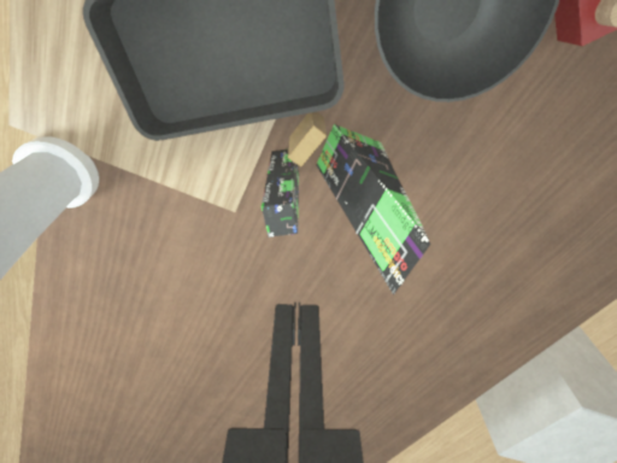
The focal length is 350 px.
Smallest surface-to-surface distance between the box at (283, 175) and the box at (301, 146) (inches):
0.3
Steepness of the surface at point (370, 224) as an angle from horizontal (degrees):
73
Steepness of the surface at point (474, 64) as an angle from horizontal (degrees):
50
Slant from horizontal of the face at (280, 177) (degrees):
90
